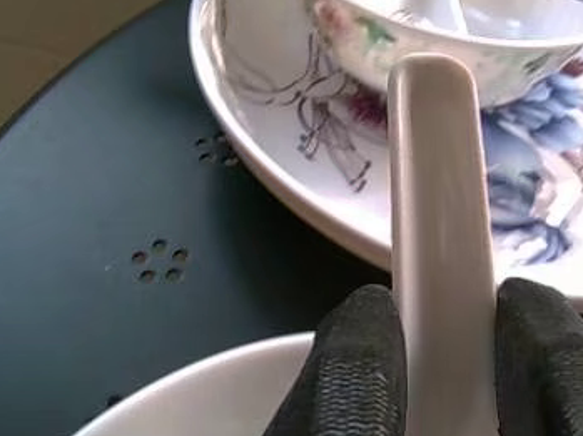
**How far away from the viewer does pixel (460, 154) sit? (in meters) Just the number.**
0.115

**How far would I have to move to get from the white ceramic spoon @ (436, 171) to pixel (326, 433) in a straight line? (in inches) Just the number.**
2.5

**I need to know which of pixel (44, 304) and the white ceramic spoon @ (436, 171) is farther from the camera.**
pixel (44, 304)

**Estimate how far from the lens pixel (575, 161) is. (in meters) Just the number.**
0.231

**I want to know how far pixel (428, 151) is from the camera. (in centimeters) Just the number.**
11.7

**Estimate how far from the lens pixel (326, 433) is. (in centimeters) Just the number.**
6.2

